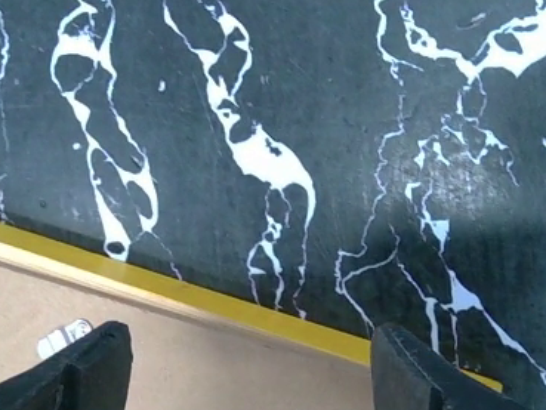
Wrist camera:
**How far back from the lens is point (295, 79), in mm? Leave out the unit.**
194

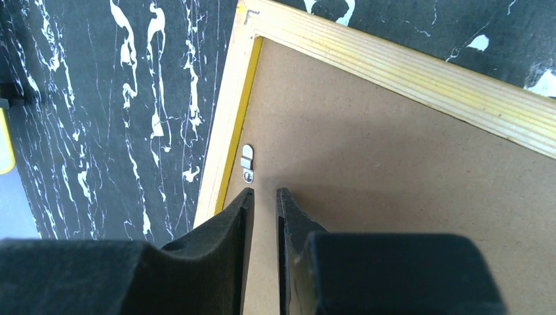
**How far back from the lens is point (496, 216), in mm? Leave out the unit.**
107

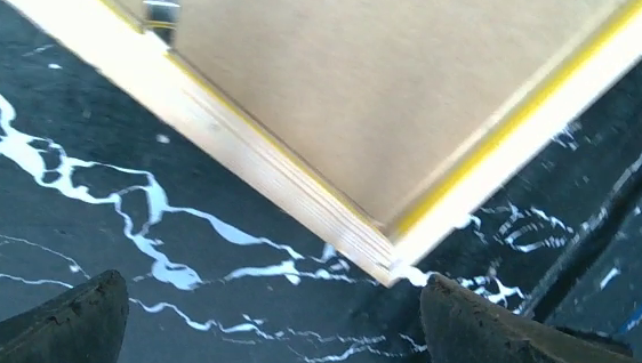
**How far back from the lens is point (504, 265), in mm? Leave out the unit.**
251

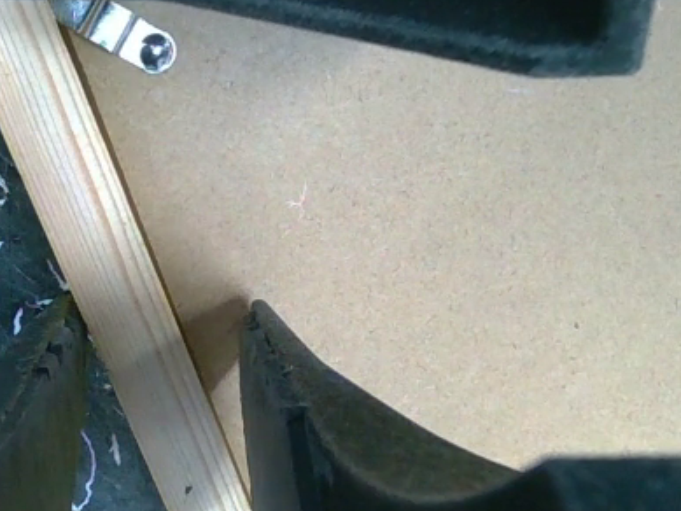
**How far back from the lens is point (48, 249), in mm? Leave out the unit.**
141

